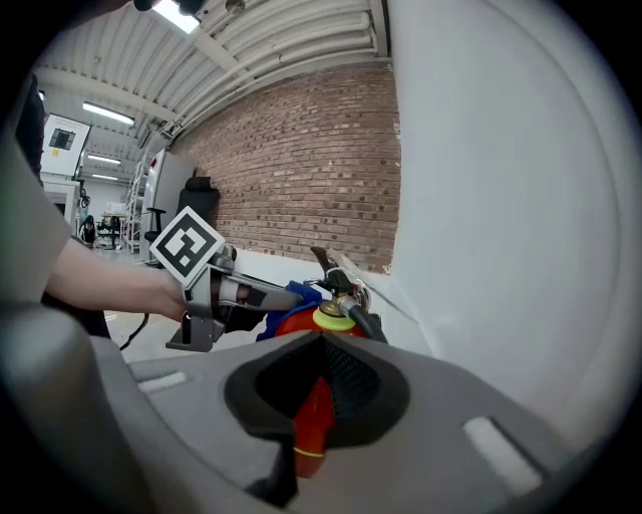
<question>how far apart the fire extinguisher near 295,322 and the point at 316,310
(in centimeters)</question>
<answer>2.7</answer>
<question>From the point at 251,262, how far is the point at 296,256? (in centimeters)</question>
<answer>47.8</answer>
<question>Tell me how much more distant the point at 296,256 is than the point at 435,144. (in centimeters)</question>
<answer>91.5</answer>
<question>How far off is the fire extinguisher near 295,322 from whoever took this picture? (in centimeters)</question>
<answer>15.9</answer>
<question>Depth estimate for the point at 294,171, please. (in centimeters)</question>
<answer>117.2</answer>
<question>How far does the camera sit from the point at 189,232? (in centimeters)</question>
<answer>12.9</answer>
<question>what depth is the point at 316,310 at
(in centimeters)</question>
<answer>16.0</answer>
